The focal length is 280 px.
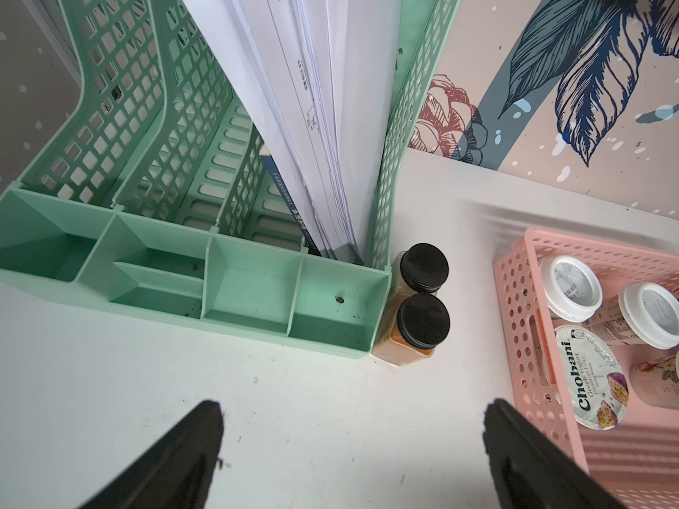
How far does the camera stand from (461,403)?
0.313 meters

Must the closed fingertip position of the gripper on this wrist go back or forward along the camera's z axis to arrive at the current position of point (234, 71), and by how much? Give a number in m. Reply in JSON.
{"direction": "forward", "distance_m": 0.053}

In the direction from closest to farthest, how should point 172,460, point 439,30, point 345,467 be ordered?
1. point 172,460
2. point 439,30
3. point 345,467

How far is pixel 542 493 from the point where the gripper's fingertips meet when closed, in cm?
5.3

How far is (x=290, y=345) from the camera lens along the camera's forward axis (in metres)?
0.303

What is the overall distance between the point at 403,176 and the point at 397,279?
218 millimetres

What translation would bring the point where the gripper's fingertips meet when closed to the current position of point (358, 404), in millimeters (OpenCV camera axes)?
(16, 97, 202)

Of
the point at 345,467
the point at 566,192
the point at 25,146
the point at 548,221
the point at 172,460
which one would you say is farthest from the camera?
the point at 566,192

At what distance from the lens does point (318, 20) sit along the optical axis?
155mm

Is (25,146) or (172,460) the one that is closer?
(172,460)

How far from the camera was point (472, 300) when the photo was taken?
0.367 meters

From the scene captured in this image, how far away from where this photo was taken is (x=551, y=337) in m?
0.270

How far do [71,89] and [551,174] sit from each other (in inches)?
29.41

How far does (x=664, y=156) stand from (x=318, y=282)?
0.581 meters

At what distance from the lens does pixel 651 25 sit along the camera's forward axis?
302 millimetres

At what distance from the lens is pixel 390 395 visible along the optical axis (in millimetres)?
307

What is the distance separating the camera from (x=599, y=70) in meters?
0.347

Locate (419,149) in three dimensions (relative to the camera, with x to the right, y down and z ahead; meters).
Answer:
(0.136, -0.166, 0.468)

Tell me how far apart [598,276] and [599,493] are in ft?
1.510

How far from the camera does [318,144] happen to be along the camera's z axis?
7.97 inches

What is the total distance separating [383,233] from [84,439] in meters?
0.319

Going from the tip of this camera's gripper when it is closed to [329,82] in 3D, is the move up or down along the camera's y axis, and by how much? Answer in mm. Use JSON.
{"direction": "up", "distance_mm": 152}

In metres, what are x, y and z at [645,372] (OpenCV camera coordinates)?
(0.378, 0.135, 0.334)

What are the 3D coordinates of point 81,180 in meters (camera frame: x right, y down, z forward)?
(-0.265, -0.072, 0.308)

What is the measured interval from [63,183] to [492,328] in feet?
1.607

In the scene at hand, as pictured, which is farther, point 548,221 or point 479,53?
point 548,221
